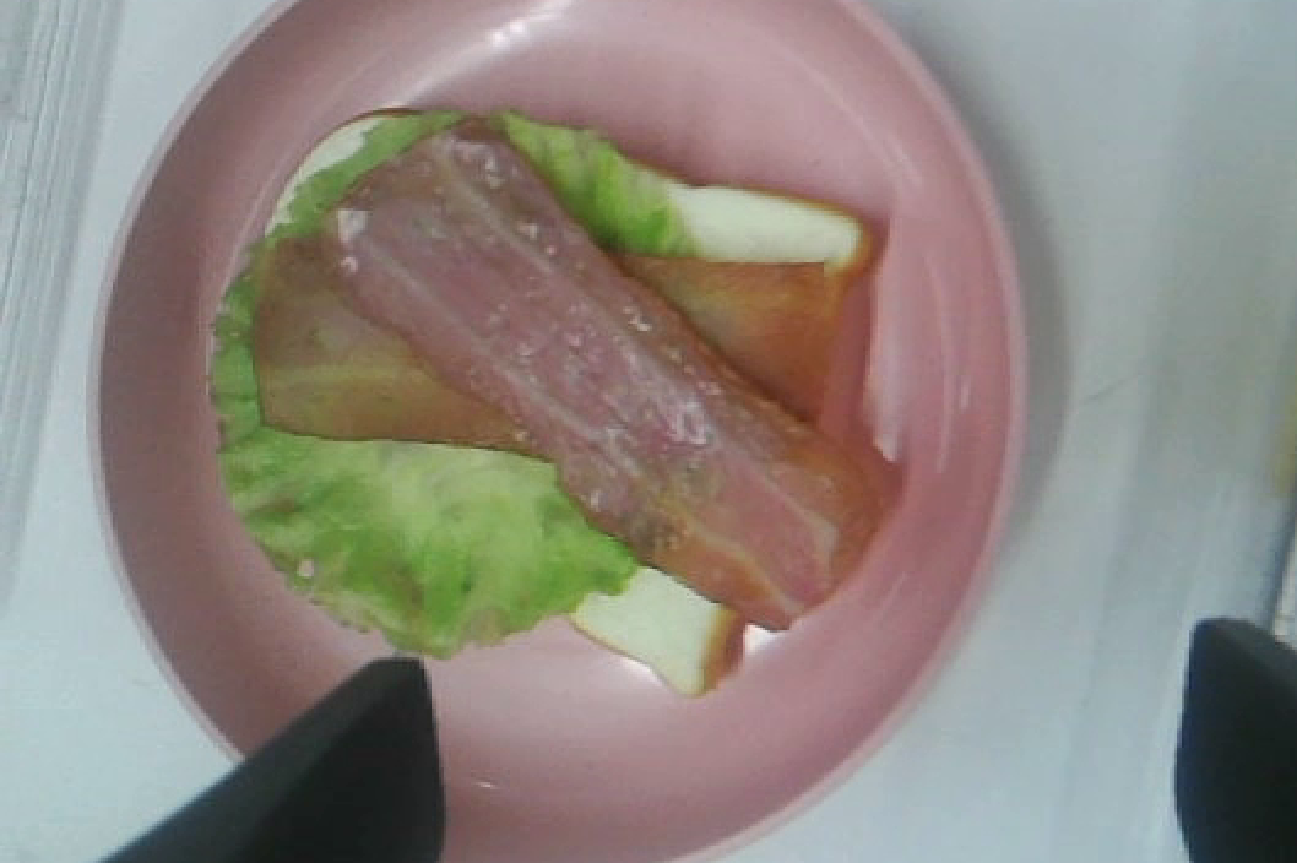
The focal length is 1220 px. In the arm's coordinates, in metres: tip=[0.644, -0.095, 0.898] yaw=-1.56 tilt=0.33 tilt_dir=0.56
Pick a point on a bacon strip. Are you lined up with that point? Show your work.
Bacon strip: at (454, 251)
Where the gripper would land: (885, 502)
Gap right in the image ~ -0.090 m
Gap up in the image ~ 0.052 m
Image right, in the arm's axes = (cos(yaw), sin(yaw)) = (cos(-1.56), sin(-1.56)) = (0.011, -1.000)
Image up, in the arm's axes = (-sin(yaw), cos(yaw)) = (1.000, 0.011)
Move = gap right * image right + gap up * image up = -0.090 * (0.011, -1.000) + 0.052 * (1.000, 0.011) = (0.051, 0.091) m
New position = tip + move = (0.644, -0.095) + (0.051, 0.091) = (0.695, -0.004) m
Length of the move = sqrt(0.051**2 + 0.091**2) = 0.104 m
Lined up (within 0.02 m)? 0.104 >= 0.02, so no
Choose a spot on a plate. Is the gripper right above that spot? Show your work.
Plate: at (650, 23)
Where the gripper would land: (885, 502)
Gap right in the image ~ -0.056 m
Gap up in the image ~ 0.104 m
Image right, in the arm's axes = (cos(yaw), sin(yaw)) = (cos(-1.56), sin(-1.56)) = (0.011, -1.000)
Image up, in the arm's axes = (-sin(yaw), cos(yaw)) = (1.000, 0.011)
Move = gap right * image right + gap up * image up = -0.056 * (0.011, -1.000) + 0.104 * (1.000, 0.011) = (0.103, 0.057) m
New position = tip + move = (0.644, -0.095) + (0.103, 0.057) = (0.747, -0.038) m
Length of the move = sqrt(0.103**2 + 0.057**2) = 0.118 m
Lined up (within 0.02 m)? 0.118 >= 0.02, so no
